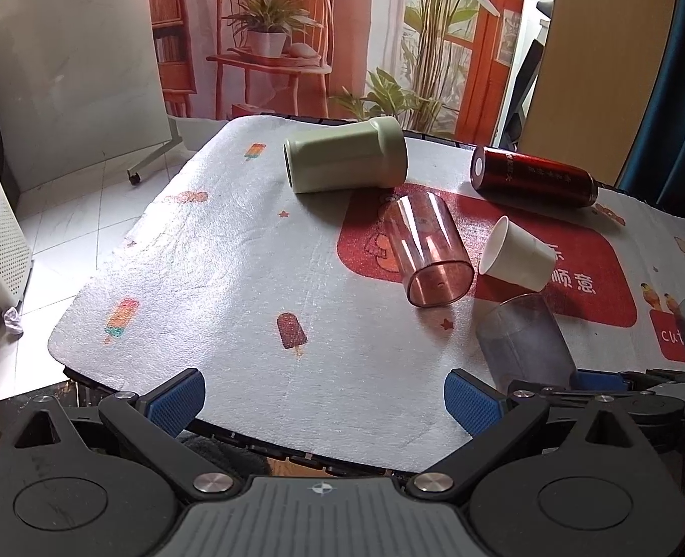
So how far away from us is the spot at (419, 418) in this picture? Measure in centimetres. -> 27 centimetres
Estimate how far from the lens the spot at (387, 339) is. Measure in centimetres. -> 32 centimetres
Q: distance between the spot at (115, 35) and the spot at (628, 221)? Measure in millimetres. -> 1792 millimetres
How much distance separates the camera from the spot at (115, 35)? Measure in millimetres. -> 1097 millimetres
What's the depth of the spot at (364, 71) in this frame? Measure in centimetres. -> 93 centimetres
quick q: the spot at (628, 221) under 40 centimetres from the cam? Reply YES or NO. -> NO
